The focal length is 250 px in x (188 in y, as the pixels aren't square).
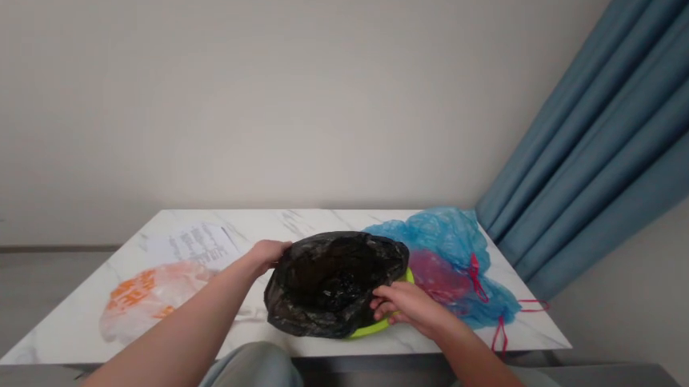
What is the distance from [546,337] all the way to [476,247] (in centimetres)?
30.7

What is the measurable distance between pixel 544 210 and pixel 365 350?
64.5 cm

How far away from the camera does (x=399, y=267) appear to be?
46.4 cm

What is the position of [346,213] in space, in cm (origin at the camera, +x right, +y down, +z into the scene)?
(0.8, 10.7, 100.1)

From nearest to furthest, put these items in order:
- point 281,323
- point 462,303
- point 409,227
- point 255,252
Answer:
1. point 281,323
2. point 255,252
3. point 462,303
4. point 409,227

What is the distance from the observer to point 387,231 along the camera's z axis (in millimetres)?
790

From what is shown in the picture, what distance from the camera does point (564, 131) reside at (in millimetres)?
570

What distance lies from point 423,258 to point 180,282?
57.1 centimetres

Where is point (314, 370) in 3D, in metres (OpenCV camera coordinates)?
(-0.077, 0.604, 0.635)

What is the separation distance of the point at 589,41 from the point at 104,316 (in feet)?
4.045

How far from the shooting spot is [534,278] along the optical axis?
0.705m

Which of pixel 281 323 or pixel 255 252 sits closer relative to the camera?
pixel 281 323

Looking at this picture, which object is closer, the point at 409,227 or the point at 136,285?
the point at 136,285

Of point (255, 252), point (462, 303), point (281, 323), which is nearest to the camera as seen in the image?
point (281, 323)

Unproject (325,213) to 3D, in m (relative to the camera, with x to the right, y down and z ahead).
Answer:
(-0.072, 0.104, 0.994)

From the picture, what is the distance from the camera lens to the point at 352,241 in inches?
22.26

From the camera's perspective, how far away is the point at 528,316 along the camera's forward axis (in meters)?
0.615

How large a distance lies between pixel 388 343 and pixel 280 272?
0.338 metres

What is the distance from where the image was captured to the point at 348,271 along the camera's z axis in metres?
0.645

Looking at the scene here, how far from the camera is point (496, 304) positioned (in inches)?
22.34

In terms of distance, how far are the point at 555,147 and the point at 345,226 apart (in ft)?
2.196

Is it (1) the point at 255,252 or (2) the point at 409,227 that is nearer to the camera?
(1) the point at 255,252

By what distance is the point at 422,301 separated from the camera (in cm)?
34.9
